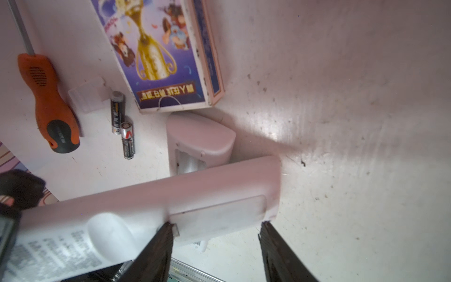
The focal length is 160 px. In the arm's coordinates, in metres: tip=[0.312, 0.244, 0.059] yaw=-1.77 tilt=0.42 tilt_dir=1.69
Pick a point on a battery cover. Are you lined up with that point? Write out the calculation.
Battery cover: pixel (219, 214)
Spot straight below the gripper: (216, 227)
Offset right in the picture ≈ 0.001 m
Offset up in the picture ≈ 0.007 m
Picture right, in the arm's axes = (cos(yaw), sin(yaw)) = (cos(-1.77), sin(-1.77)) = (-0.198, -0.980)
Picture up, in the arm's axes = (-sin(yaw), cos(yaw)) = (0.980, -0.198)
Move = offset right × picture right + offset up × picture up = 0.001 × (-0.198, -0.980) + 0.007 × (0.980, -0.198) = (0.007, -0.002) m
Target = tip + move = (0.312, 0.244) + (0.007, -0.002) = (0.319, 0.242) m
Distance to move = √(0.007² + (-0.002)²) = 0.007 m
Lined up (within 0.02 m)? 0.007 < 0.02, so yes
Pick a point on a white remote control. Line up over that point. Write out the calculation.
White remote control: pixel (151, 195)
Spot straight below the gripper: (216, 227)
Offset right in the picture ≈ -0.037 m
Offset up in the picture ≈ 0.020 m
Picture right, in the arm's axes = (cos(yaw), sin(yaw)) = (cos(-1.77), sin(-1.77)) = (-0.198, -0.980)
Picture up, in the arm's axes = (-sin(yaw), cos(yaw)) = (0.980, -0.198)
Move = offset right × picture right + offset up × picture up = -0.037 × (-0.198, -0.980) + 0.020 × (0.980, -0.198) = (0.027, 0.032) m
Target = tip + move = (0.312, 0.244) + (0.027, 0.032) = (0.339, 0.276) m
Distance to move = √(0.027² + 0.032²) = 0.042 m
Lined up already (within 0.02 m)? 0.042 ≥ 0.02, so no
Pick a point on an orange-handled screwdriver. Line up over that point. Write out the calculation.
Orange-handled screwdriver: pixel (48, 97)
Spot straight below the gripper: (216, 227)
Offset right in the picture ≈ -0.195 m
Offset up in the picture ≈ 0.039 m
Picture right, in the arm's axes = (cos(yaw), sin(yaw)) = (cos(-1.77), sin(-1.77)) = (-0.198, -0.980)
Picture up, in the arm's axes = (-sin(yaw), cos(yaw)) = (0.980, -0.198)
Move = offset right × picture right + offset up × picture up = -0.195 × (-0.198, -0.980) + 0.039 × (0.980, -0.198) = (0.077, 0.183) m
Target = tip + move = (0.312, 0.244) + (0.077, 0.183) = (0.389, 0.427) m
Distance to move = √(0.077² + 0.183²) = 0.199 m
Lined up already (within 0.02 m)? 0.199 ≥ 0.02, so no
